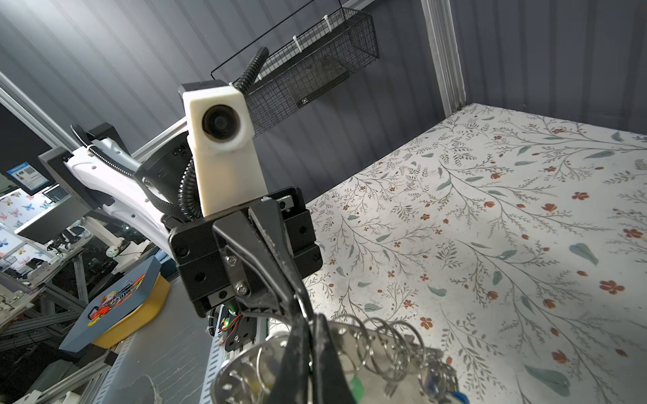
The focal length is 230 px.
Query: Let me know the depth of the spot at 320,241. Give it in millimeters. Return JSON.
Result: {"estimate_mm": 570}
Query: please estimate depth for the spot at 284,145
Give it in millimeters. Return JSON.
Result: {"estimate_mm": 713}
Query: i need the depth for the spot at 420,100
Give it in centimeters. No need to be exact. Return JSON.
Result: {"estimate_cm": 73}
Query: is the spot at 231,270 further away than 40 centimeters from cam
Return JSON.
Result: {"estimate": false}
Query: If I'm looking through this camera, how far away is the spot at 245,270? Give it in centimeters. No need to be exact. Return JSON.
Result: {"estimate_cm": 15}
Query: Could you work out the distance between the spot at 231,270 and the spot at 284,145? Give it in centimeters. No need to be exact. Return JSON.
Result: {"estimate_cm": 60}
